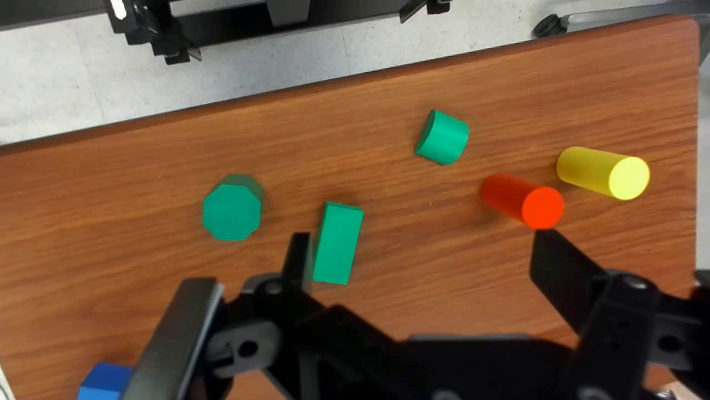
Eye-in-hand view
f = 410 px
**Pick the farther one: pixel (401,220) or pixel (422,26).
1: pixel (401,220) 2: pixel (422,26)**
2

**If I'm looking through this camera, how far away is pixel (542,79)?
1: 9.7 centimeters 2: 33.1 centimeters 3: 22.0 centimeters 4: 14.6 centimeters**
2

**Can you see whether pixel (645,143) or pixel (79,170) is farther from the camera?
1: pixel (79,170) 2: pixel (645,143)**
2

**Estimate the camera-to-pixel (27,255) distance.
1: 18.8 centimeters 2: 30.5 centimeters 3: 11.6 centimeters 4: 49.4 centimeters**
2

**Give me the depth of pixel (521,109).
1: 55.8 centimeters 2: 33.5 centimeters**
2

